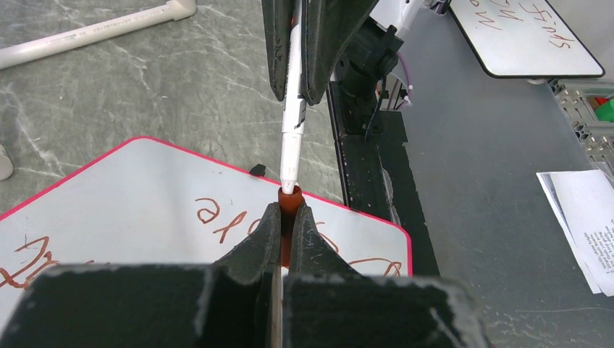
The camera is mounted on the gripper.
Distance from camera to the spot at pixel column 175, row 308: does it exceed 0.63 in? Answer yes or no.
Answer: Yes
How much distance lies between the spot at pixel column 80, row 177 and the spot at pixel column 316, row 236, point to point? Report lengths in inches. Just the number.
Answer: 14.8
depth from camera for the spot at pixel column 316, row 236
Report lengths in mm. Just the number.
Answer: 105
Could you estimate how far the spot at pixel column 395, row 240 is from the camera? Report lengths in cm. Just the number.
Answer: 41.0
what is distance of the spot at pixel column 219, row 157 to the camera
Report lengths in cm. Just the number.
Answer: 48.7
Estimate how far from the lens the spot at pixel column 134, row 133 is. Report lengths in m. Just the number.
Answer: 0.481
